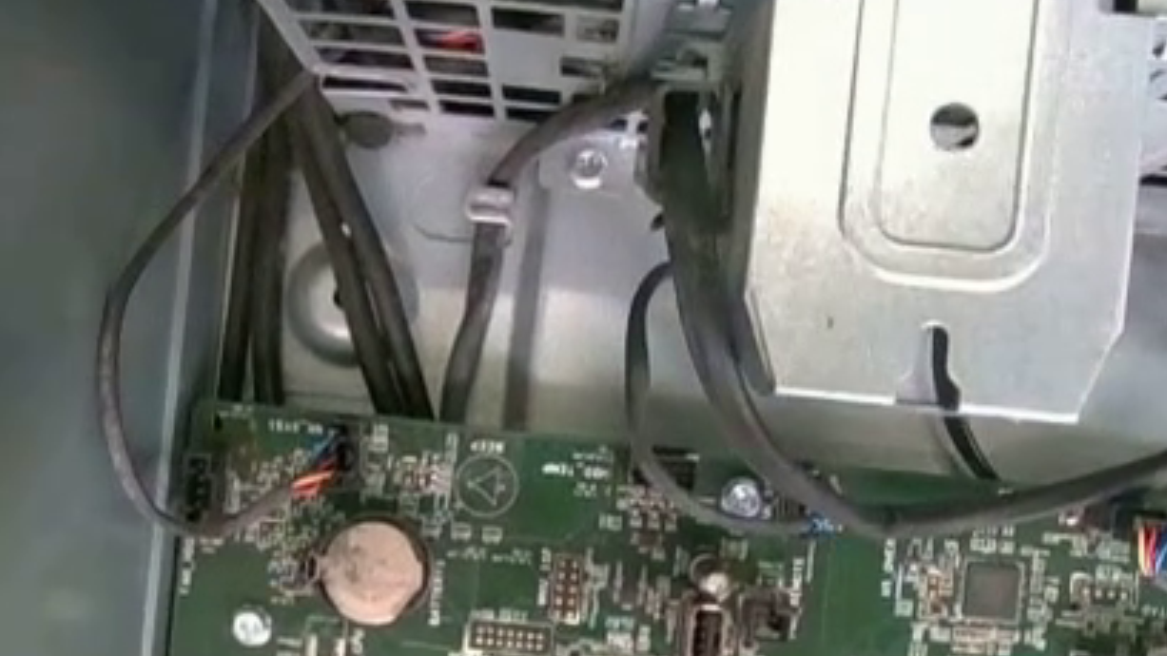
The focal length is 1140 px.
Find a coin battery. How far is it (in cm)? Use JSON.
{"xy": [375, 566], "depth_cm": 22.0}
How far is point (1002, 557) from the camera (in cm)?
22.4
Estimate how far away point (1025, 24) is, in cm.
14.1
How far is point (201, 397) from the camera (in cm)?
23.2
